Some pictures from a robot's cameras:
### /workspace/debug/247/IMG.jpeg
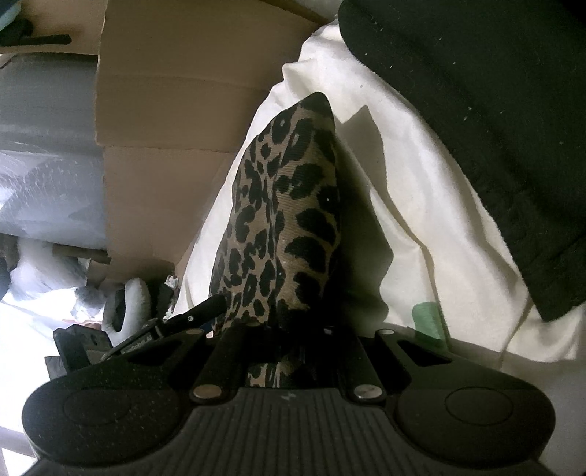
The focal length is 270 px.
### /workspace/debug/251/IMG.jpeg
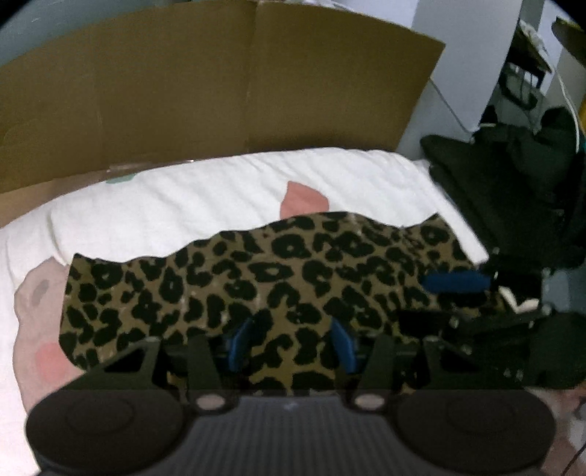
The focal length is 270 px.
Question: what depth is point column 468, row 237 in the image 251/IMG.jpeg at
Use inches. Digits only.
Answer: 11.6

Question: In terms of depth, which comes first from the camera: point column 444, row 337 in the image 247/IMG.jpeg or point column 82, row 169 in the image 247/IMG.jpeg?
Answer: point column 444, row 337 in the image 247/IMG.jpeg

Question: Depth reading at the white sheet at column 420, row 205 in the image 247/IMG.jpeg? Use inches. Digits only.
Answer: 4.3

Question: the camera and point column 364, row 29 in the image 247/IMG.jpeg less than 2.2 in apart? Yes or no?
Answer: No.

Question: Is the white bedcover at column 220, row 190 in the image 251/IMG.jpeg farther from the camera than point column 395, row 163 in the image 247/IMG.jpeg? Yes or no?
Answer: Yes.

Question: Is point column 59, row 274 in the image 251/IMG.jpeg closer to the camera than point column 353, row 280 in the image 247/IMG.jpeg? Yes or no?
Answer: No.

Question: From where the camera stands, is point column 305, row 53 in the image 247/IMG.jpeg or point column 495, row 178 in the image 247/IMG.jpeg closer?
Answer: point column 495, row 178 in the image 247/IMG.jpeg

